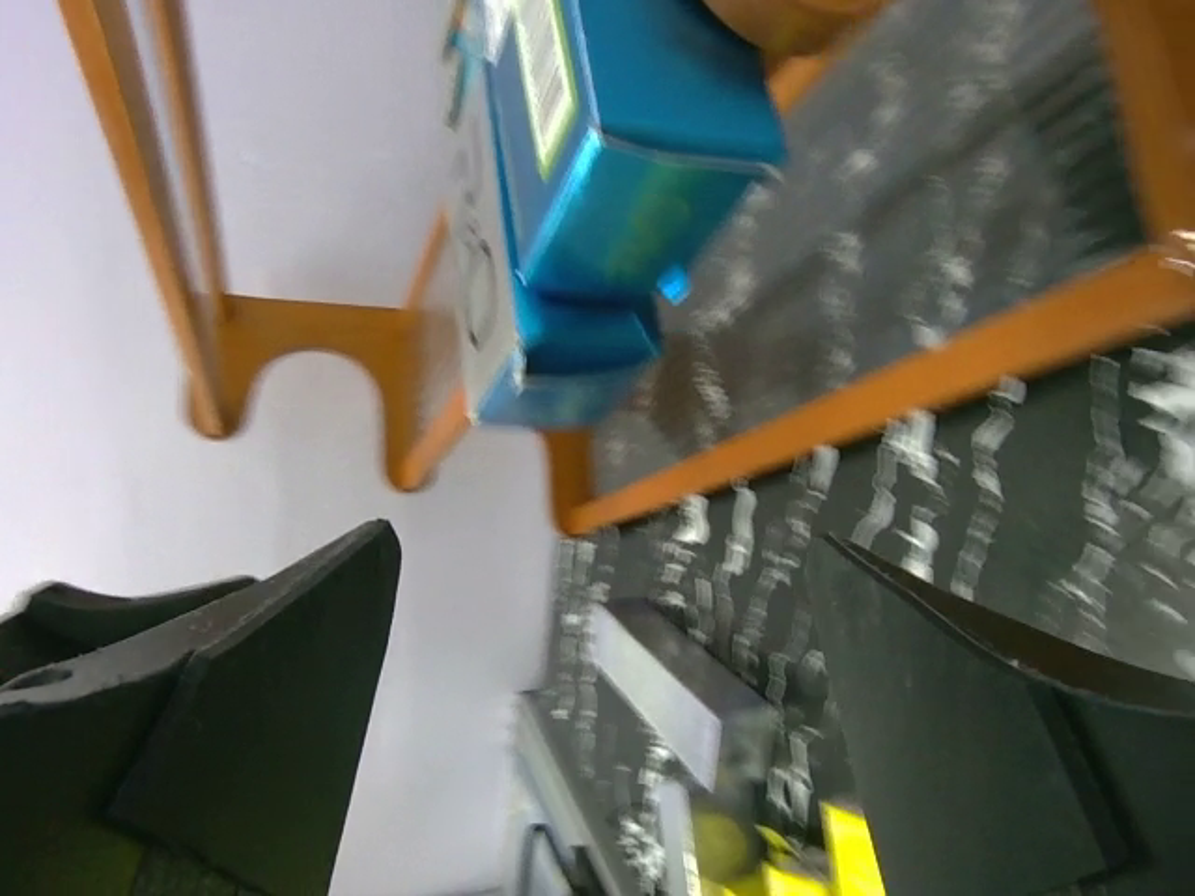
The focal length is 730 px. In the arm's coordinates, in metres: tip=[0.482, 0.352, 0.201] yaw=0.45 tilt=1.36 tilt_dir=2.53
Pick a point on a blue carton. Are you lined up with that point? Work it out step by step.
Blue carton: at (641, 126)
Going straight down, the gripper lands at: (1149, 551)
Gap right in the picture: about 0.036 m (as if seen from straight overhead; perspective puts the point's pixel left of the landing spot)
Gap up in the picture: about 0.072 m
Picture right, in the arm's axes = (cos(yaw), sin(yaw)) = (cos(0.45), sin(0.45)) = (0.900, 0.435)
Picture up, in the arm's axes = (-sin(yaw), cos(yaw)) = (-0.435, 0.900)
Move = gap right * picture right + gap up * picture up = 0.036 * (0.900, 0.435) + 0.072 * (-0.435, 0.900) = (0.001, 0.080) m
Goal = tip + move = (0.482, 0.352) + (0.001, 0.080) = (0.483, 0.432) m
Length of the move = sqrt(0.001^2 + 0.080^2) = 0.080 m
Lined up (within 0.02 m)? 0.080 >= 0.02, so no
